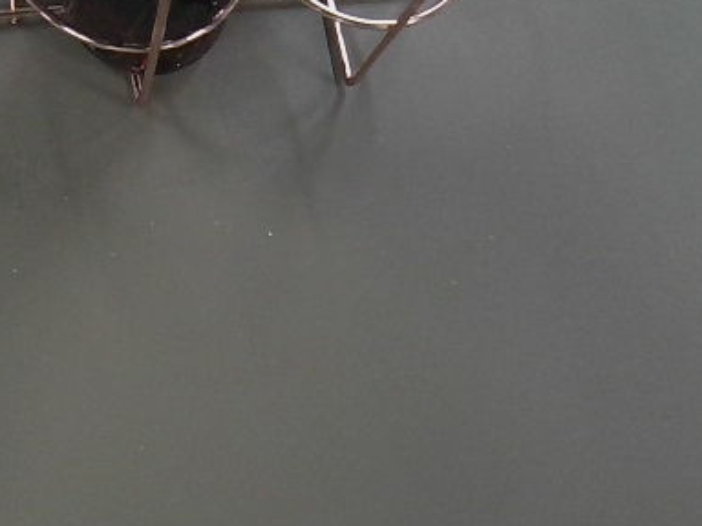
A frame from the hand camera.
Question: Depth of the spot at (569, 57) from the viewer?
Answer: 398 mm.

Question: Find the distance between the spot at (404, 479) and the camera.
Answer: 340 mm.

Question: Looking at this photo, what's the depth of the spot at (651, 221)?
Answer: 396 mm.

Question: depth from camera for the spot at (441, 210)
Answer: 365 mm.

Question: How distant is the spot at (233, 15) from the spot at (370, 296)?
Answer: 131 mm.

